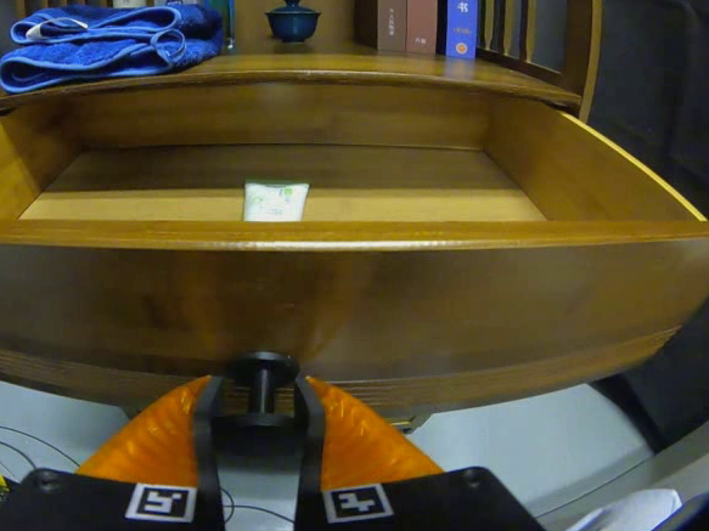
distance from the small blue lidded cup near 292,21 to the small white-and-green packet near 275,201? Round it.
30 cm.
Who's closer to the camera, the small blue lidded cup near 292,21 or the wooden drawer near 280,286?
The wooden drawer.
How far does the countertop near 328,67 lie from the point of view of this shot? Round it.
26 cm.
Find which of the small white-and-green packet near 275,201 and the dark round drawer knob near 262,373 lies farther from the camera.
The small white-and-green packet.
How far away from the viewer does the folded blue towel near 110,45 sit? Round it.
21 cm.
How far does the camera sit from the surface at 5,108? Round it.
22 cm.
